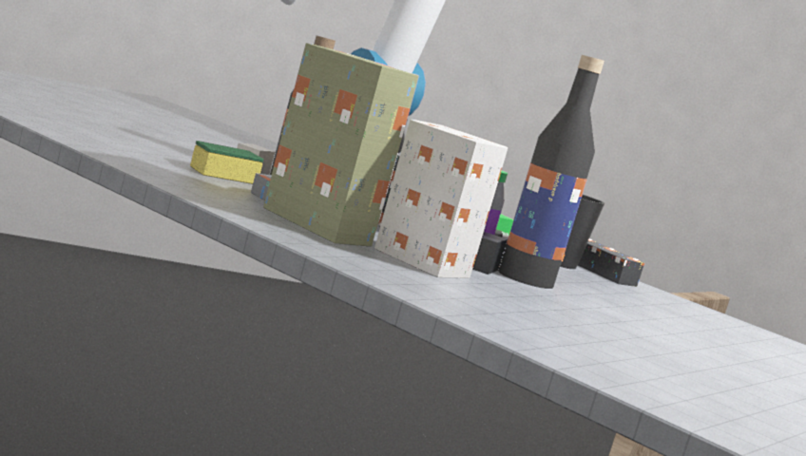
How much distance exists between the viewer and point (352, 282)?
46.70 inches

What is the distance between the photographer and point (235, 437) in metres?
2.763

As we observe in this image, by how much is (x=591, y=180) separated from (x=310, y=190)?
3.720 metres

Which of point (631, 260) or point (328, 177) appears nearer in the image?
point (328, 177)

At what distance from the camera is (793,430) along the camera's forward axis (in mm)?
1059

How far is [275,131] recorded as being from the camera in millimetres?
4338

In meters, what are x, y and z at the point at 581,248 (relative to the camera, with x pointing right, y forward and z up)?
(0.265, 1.639, -0.030)

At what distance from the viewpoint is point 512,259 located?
143.1 centimetres

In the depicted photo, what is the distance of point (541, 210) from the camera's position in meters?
1.410

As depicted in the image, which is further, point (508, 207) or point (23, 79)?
point (508, 207)

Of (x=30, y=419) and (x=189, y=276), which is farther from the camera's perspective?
(x=189, y=276)

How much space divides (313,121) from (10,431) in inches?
56.23

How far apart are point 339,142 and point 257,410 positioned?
1.771 meters

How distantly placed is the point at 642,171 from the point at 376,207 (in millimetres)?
3866

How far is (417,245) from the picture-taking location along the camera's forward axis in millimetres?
1333

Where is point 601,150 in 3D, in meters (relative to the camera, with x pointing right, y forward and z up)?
(0.889, 4.946, 0.347)

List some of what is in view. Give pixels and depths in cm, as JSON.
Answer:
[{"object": "bottle", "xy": [553, 186], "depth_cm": 140.3}, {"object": "box", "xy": [339, 144], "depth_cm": 134.8}]

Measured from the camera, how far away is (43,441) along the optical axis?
8.019 feet
